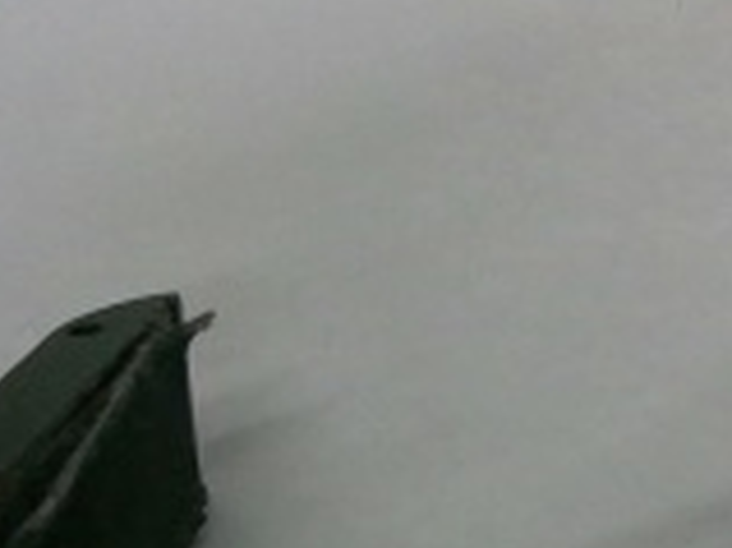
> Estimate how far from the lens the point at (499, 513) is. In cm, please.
10.3 centimeters
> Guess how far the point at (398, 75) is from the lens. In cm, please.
13.0 centimeters
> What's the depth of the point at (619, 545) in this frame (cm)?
10.0 centimeters
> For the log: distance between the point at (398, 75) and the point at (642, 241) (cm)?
3.9 centimeters
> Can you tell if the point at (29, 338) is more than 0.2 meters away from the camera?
No
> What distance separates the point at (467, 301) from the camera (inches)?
4.5 inches
